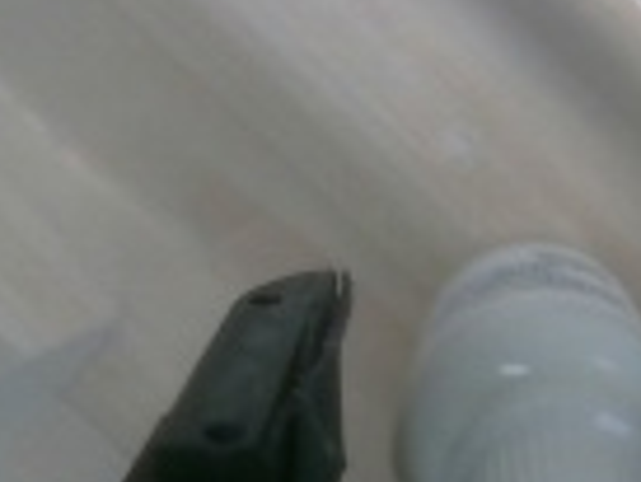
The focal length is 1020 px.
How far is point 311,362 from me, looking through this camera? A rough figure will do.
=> about 9 cm
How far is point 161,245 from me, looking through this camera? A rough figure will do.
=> about 16 cm
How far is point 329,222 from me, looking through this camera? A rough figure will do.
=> about 15 cm
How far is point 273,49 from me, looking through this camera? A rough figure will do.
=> about 15 cm
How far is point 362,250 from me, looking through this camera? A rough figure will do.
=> about 15 cm
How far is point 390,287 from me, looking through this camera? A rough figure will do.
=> about 15 cm
